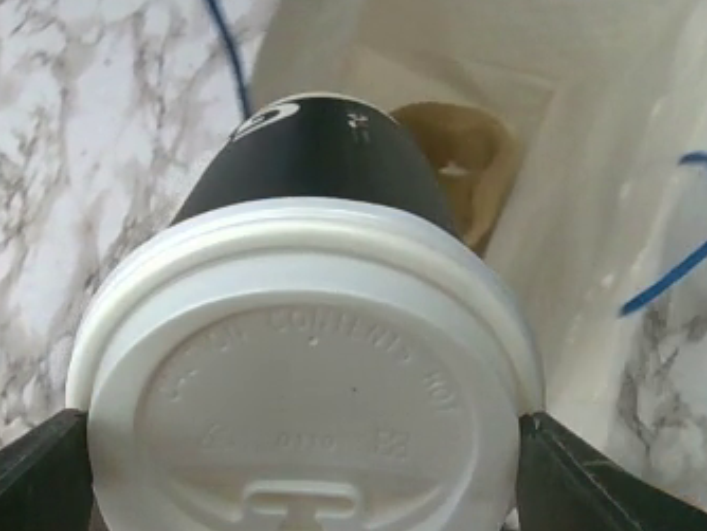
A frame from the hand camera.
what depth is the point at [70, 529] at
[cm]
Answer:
12.7 centimetres
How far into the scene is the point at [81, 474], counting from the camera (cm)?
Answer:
13.3 centimetres
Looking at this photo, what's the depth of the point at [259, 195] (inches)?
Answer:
6.0 inches
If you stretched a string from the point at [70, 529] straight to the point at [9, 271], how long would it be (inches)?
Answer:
25.2 inches
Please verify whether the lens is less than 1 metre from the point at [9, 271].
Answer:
yes
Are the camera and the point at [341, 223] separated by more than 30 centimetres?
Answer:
no
